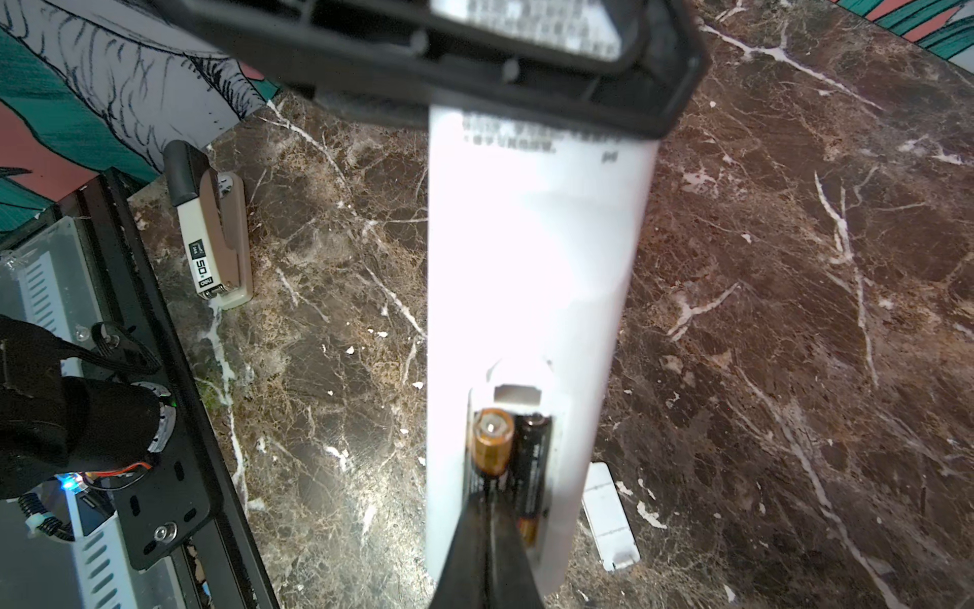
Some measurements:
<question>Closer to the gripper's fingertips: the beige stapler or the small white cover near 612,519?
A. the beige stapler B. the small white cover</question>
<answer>B</answer>
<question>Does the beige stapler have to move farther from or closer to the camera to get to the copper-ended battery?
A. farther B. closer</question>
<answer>B</answer>
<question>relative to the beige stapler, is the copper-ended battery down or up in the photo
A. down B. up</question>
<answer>A</answer>
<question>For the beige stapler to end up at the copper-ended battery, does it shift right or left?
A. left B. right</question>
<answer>B</answer>
